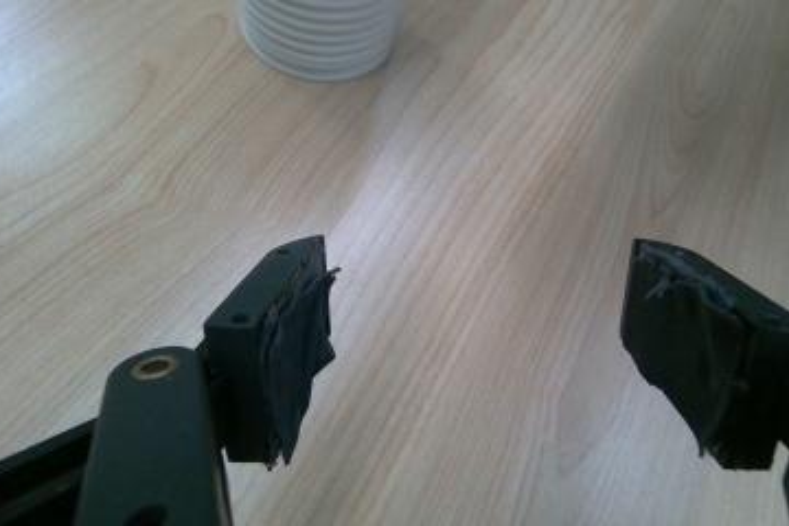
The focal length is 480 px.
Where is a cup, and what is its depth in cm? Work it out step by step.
Position in the image: (325, 38)
Edge pixels: (246, 40), (393, 40)
Size in the image = 393 - 246 = 147 px
Physical size: about 6.5 cm
Distance = focal length * physical size / size in the image = 480 * 6.5 / 147 = 21.2 cm
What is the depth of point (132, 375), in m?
0.066
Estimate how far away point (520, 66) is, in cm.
24.8
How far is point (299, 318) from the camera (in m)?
0.082
